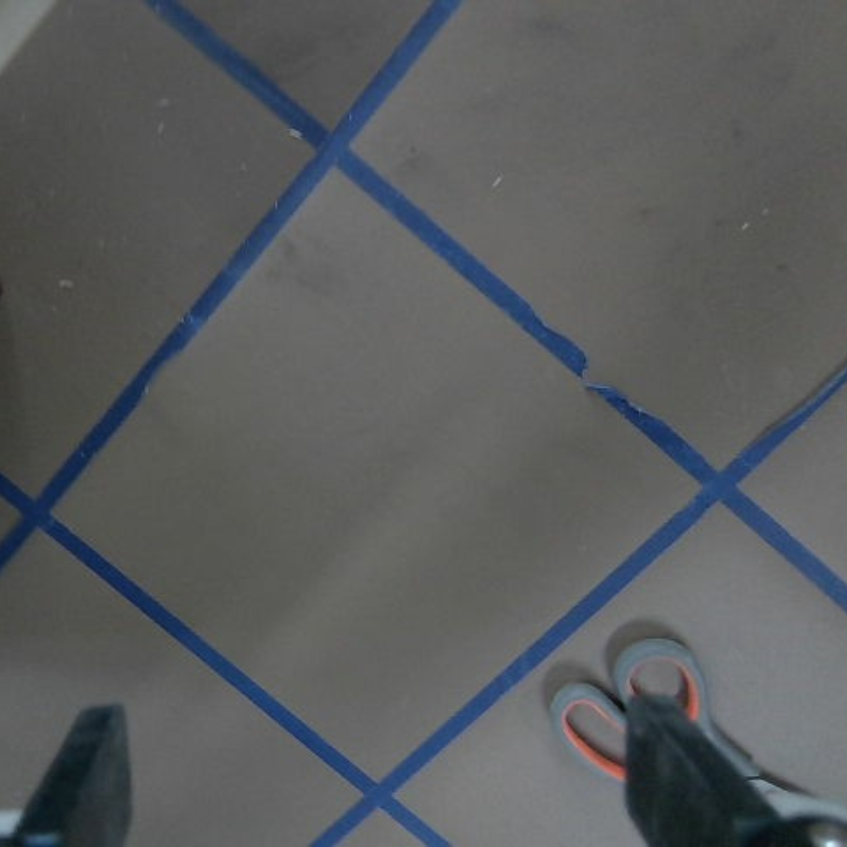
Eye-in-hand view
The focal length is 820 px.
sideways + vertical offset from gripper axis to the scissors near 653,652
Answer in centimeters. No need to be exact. right by 15 cm, down by 8 cm
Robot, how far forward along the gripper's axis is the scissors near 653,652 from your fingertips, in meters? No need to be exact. roughly 0.23 m
